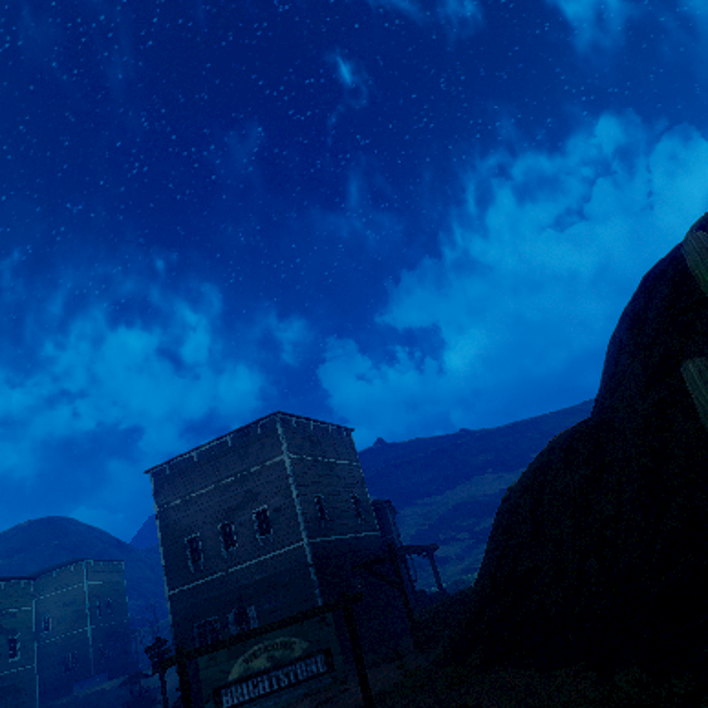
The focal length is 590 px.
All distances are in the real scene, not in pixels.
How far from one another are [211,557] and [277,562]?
3.66 meters

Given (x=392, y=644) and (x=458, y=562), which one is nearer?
(x=392, y=644)

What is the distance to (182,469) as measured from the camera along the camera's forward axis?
31.0 meters

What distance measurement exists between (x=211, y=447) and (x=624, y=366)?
890 inches

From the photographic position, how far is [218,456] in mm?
30208

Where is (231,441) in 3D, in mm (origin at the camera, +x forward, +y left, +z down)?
(30033, 6025, 4319)

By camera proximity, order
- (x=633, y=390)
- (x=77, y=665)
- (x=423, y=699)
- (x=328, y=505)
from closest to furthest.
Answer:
1. (x=633, y=390)
2. (x=423, y=699)
3. (x=328, y=505)
4. (x=77, y=665)

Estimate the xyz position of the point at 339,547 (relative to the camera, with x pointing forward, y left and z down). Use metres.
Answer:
(29.36, 0.63, 9.39)

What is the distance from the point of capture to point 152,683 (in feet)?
168

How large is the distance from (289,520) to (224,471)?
14.8 ft

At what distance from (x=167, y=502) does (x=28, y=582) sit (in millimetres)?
25814

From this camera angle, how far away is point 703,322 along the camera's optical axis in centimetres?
846

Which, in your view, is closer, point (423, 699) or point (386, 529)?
point (423, 699)

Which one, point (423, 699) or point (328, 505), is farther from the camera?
point (328, 505)

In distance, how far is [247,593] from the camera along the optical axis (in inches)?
1093

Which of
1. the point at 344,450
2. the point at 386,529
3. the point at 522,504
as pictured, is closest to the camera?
the point at 522,504

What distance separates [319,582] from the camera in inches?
1047

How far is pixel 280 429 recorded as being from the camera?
28.9 meters

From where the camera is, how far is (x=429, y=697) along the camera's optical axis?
11.1 meters

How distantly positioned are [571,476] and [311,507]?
63.5ft

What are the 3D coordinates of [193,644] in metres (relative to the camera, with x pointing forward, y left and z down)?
(28.47, 7.29, 13.29)

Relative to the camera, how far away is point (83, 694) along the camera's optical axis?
5247 centimetres

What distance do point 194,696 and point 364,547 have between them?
998 centimetres
